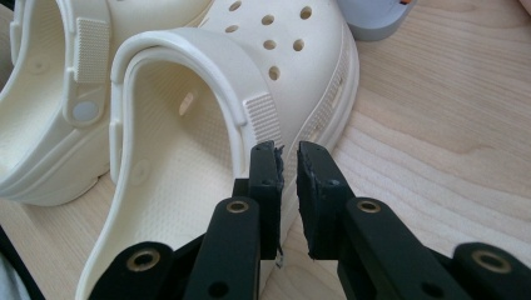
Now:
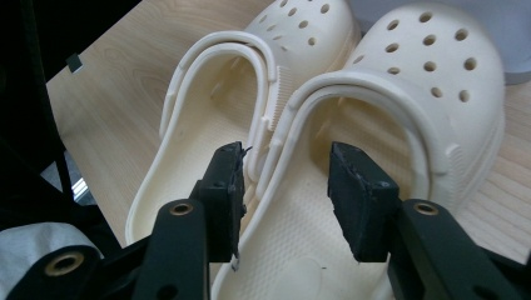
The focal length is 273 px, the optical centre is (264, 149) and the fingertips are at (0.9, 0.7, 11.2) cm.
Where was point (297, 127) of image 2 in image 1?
[128, 101]
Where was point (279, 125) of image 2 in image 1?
[113, 103]
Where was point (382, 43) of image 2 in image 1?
[228, 2]
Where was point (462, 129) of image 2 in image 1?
[294, 77]
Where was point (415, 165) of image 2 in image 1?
[226, 122]
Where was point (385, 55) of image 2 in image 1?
[227, 14]
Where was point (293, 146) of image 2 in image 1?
[132, 123]
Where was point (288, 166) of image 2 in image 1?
[136, 145]
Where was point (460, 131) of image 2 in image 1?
[291, 80]
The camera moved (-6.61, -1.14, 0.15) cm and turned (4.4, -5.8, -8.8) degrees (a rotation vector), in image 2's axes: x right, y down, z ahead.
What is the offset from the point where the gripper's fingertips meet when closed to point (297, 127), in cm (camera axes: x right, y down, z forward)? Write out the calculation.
In image 1: (128, 101)
Lens distortion: small
Corrected for the turn = (128, 101) rotated by (-4.4, 5.8, 8.8) degrees = (169, 107)
Shift in x = 169 - 297 = -128 px
Pixels from centre = 169 - 264 = -95 px
Depth = (focal length * move right - pixels from centre * move ahead) / shift = (273 * (-6.61) - (-95) * 0.15) / (-128) = (-1804.53 - (-14.25)) / (-128) = -1790.28 / (-128) = 14.0 cm
Right of the camera = (x - centre x) * depth / focal length = (297 - 264) * 14.0 / 273 = 1.7 cm
Down from the camera = (y - centre y) * depth / focal length = (127 - 149) * 14.0 / 273 = -1.1 cm
Offset = (right, down, depth) - fingertips = (1.7, -1.1, 14.0) - (0.9, 0.7, 11.2) = (0.8, -1.8, 2.8) cm
If I closed now, would that point be between the fingertips? no
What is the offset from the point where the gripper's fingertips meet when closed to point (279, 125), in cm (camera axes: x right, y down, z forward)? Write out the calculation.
In image 1: (113, 103)
Lens distortion: small
Corrected for the turn = (113, 103) rotated by (-4.4, 5.8, 8.8) degrees = (155, 107)
Shift in x = 155 - 279 = -124 px
Pixels from centre = 155 - 264 = -109 px
Depth = (focal length * move right - pixels from centre * move ahead) / shift = (273 * (-6.61) - (-109) * 0.15) / (-124) = (-1804.53 - (-16.35)) / (-124) = -1788.18 / (-124) = 14.4 cm
Right of the camera = (x - centre x) * depth / focal length = (279 - 264) * 14.4 / 273 = 0.8 cm
Down from the camera = (y - centre y) * depth / focal length = (125 - 149) * 14.4 / 273 = -1.3 cm
Offset = (right, down, depth) - fingertips = (0.8, -1.3, 14.4) - (0.9, 0.7, 11.2) = (-0.1, -2.0, 3.2) cm
If I closed now, would that point be between the fingertips? no
